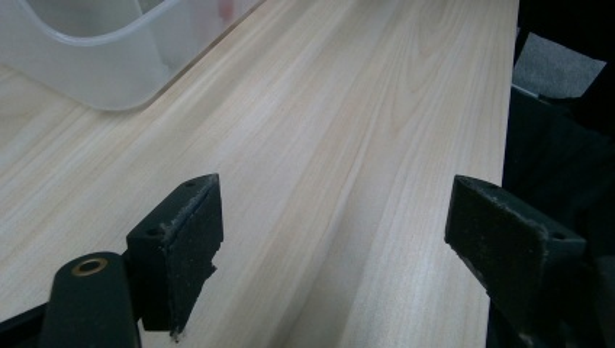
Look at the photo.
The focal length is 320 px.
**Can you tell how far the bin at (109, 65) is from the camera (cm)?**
Around 13.0cm.

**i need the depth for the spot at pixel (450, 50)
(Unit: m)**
Around 0.245m.

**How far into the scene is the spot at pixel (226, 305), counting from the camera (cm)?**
Around 12.5cm.

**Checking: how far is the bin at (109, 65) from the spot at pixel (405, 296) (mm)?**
Around 161mm.

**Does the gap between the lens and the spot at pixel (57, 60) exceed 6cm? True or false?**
True.

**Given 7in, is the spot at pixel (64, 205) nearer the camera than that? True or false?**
True.

